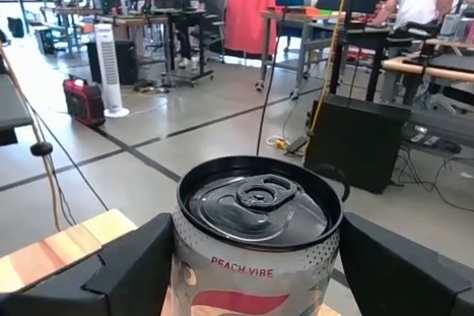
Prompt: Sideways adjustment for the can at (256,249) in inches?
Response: Left 0.1 in.

